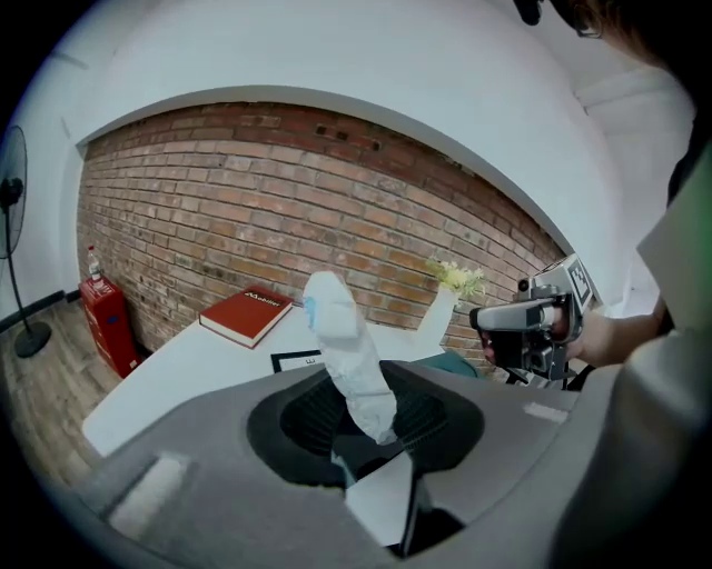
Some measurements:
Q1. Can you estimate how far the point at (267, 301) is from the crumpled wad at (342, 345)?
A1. Just about 50.5 centimetres.

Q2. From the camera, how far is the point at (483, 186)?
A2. It's 54.6 centimetres away.

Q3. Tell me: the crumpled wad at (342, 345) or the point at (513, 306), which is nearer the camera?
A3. The crumpled wad at (342, 345) sits closer.

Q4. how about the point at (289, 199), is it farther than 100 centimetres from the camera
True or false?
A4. false

